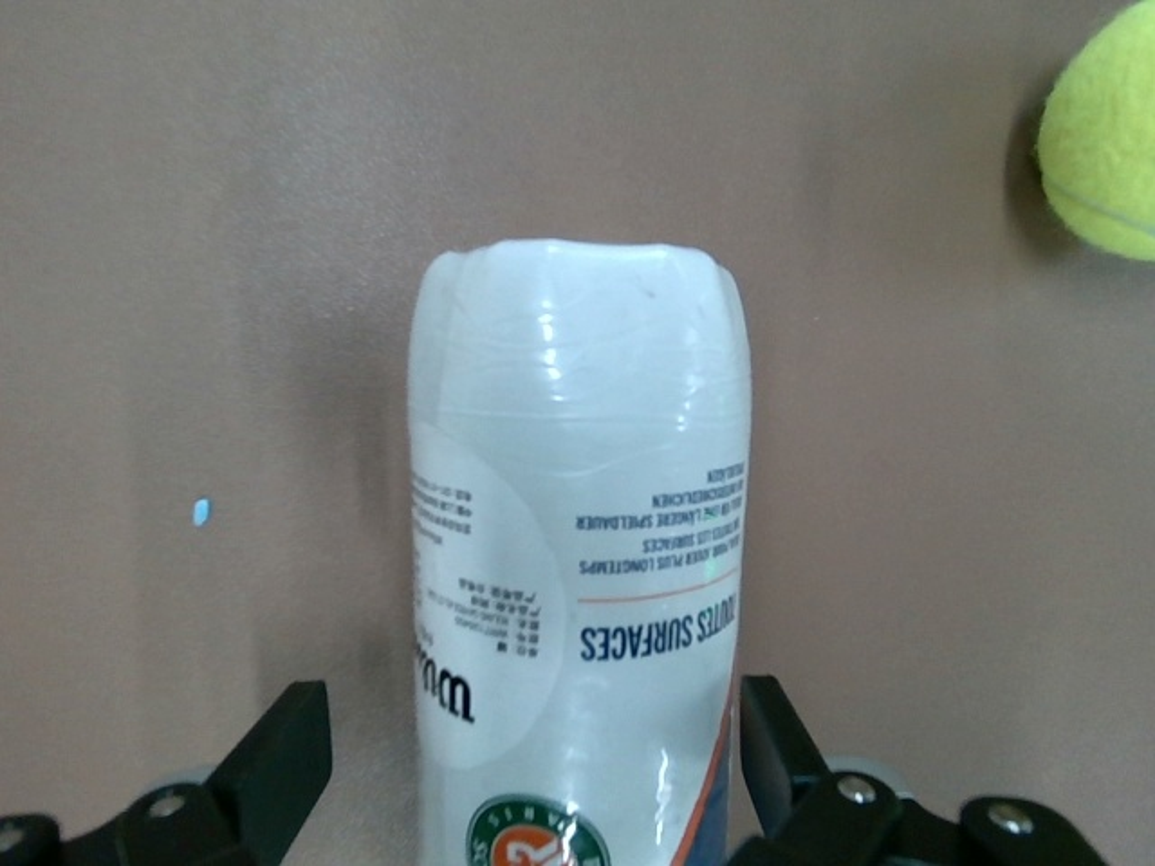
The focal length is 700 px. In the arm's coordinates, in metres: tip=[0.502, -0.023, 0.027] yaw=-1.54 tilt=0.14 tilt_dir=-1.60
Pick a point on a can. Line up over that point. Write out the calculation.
Can: pixel (574, 578)
Where the gripper would land: (535, 689)
Offset right in the picture ≈ 0.005 m
Offset up in the picture ≈ 0.038 m
Picture right, in the arm's axes = (cos(yaw), sin(yaw)) = (cos(-1.54), sin(-1.54)) = (0.031, -1.000)
Picture up, in the arm's axes = (-sin(yaw), cos(yaw)) = (1.000, 0.031)
Move = offset right · picture right + offset up · picture up = 0.005 · (0.031, -1.000) + 0.038 · (1.000, 0.031) = (0.038, -0.004) m
New position = tip + move = (0.502, -0.023) + (0.038, -0.004) = (0.540, -0.027) m
Length of the move = √(0.038² + (-0.004)²) = 0.038 m
Already lined up (within 0.02 m)? 0.038 ≥ 0.02, so no
